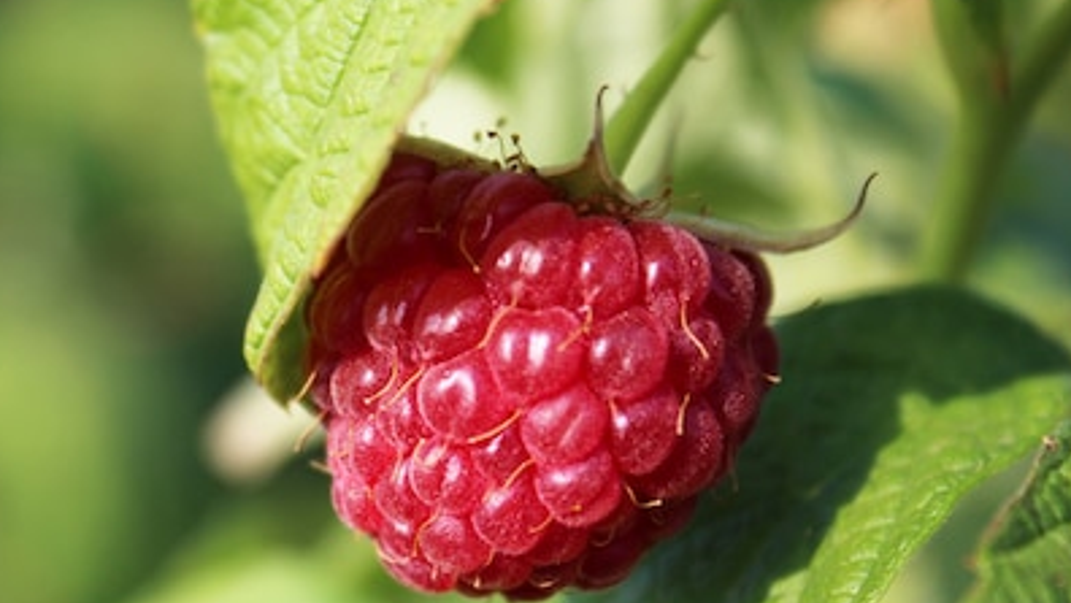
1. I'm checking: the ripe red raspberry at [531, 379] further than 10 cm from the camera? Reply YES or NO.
YES
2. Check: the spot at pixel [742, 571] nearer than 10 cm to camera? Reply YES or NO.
NO
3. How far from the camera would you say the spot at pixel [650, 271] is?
Around 14.0 cm.
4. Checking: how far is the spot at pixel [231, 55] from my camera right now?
14.3 cm or so.
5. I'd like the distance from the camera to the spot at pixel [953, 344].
Looks like 15.1 cm.
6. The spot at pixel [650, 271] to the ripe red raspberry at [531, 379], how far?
0.7 cm or so.
